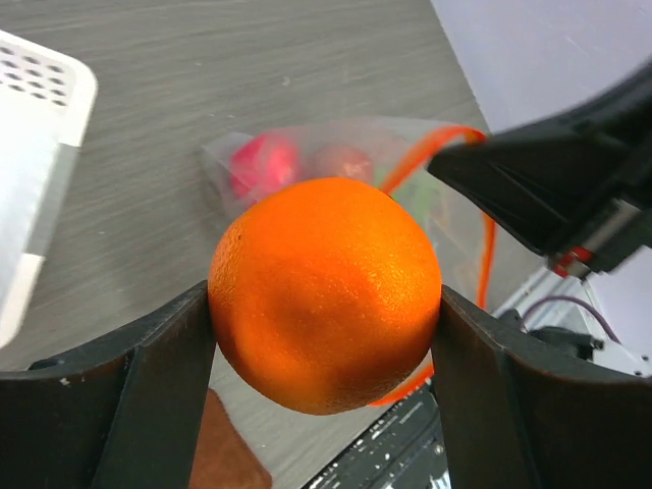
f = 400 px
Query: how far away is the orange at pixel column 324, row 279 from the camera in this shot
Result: It's roughly 4.3 in from the lens.
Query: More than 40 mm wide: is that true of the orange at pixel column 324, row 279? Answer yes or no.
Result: yes
